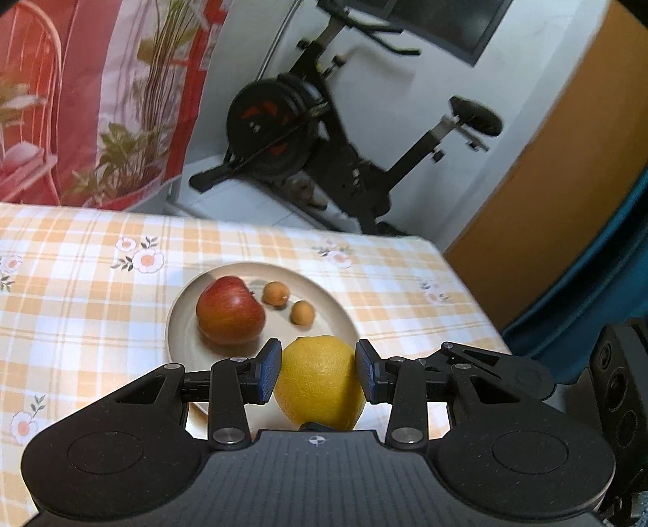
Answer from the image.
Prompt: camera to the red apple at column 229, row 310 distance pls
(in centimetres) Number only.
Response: 24.7

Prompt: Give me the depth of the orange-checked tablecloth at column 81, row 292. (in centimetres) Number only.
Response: 24.4

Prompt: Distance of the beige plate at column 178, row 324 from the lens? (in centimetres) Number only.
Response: 25.9

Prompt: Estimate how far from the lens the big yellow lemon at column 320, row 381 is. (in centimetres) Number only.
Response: 14.7

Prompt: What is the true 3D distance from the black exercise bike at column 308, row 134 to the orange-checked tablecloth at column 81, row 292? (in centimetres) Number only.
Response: 108.7

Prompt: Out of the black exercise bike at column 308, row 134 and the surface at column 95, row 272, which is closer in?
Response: surface at column 95, row 272

